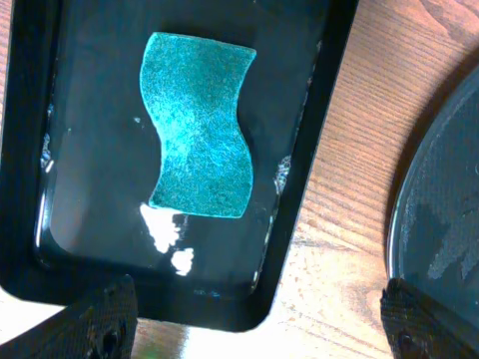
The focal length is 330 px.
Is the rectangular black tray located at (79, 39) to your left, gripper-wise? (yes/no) Yes
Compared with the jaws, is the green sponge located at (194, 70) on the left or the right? left
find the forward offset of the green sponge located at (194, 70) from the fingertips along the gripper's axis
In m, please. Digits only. 0.145
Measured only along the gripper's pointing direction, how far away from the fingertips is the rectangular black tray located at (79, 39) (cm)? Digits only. 16.2
